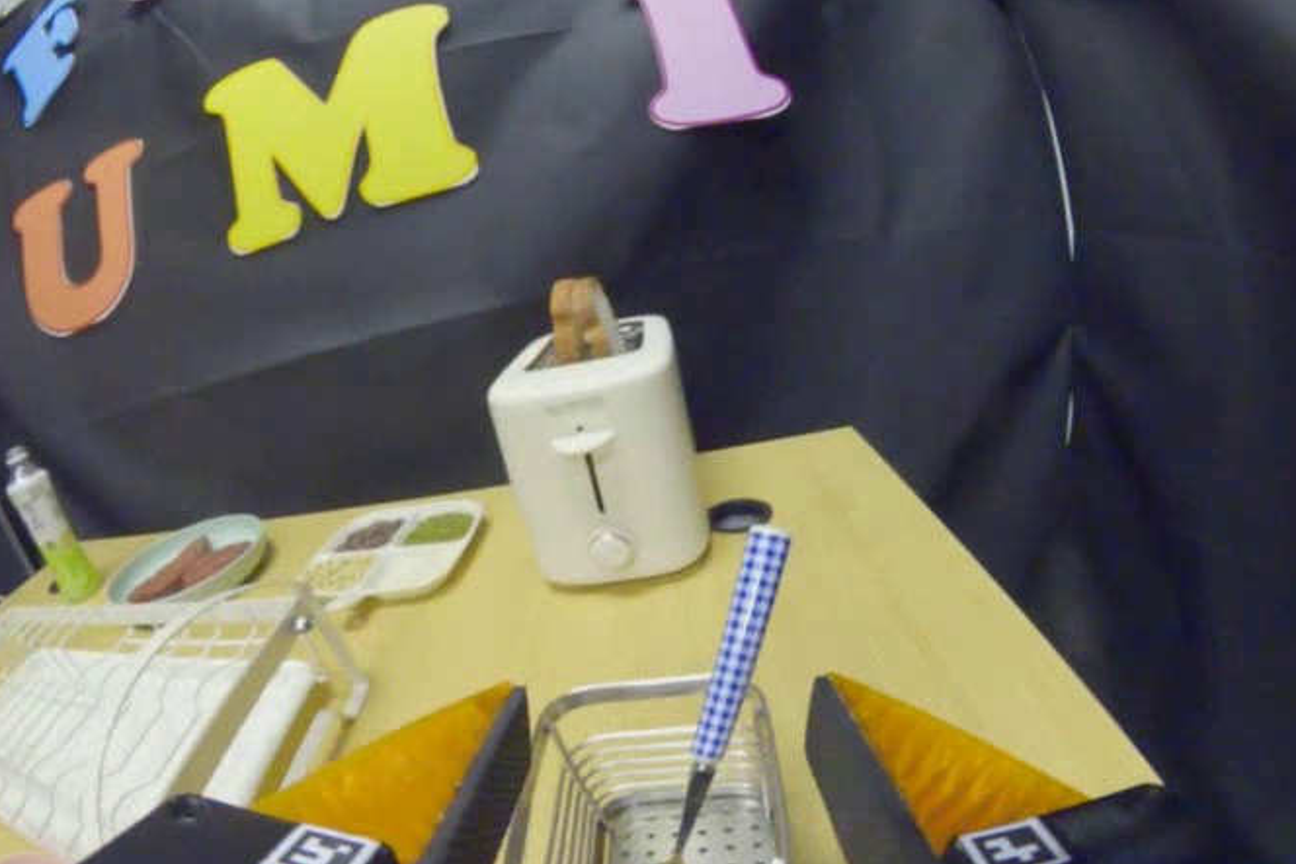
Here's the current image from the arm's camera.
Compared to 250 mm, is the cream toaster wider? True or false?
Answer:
False
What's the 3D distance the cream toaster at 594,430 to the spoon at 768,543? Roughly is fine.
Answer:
222 mm
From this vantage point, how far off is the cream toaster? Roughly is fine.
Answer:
372 mm
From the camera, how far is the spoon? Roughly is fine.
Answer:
166 mm
